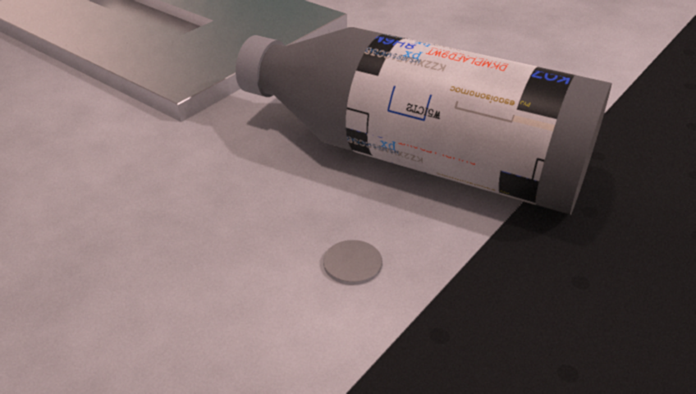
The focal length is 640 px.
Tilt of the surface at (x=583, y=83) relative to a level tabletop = 6 degrees
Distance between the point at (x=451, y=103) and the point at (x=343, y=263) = 8.1 cm
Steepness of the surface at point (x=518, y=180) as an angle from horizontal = 80 degrees
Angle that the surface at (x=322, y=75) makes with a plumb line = 39 degrees
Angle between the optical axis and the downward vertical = 51 degrees
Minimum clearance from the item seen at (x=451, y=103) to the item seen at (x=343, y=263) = 4.6 cm
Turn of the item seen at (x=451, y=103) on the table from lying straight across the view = 27 degrees
